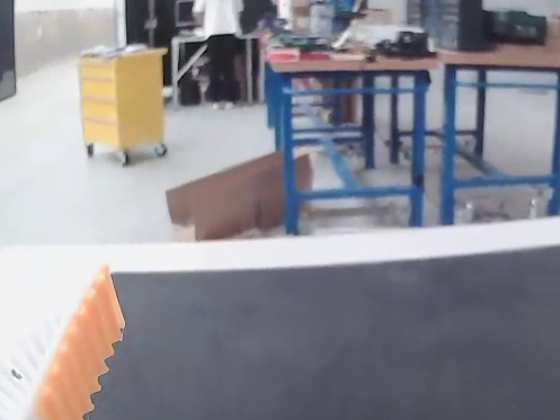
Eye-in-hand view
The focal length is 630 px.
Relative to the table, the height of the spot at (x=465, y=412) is zero centimetres.
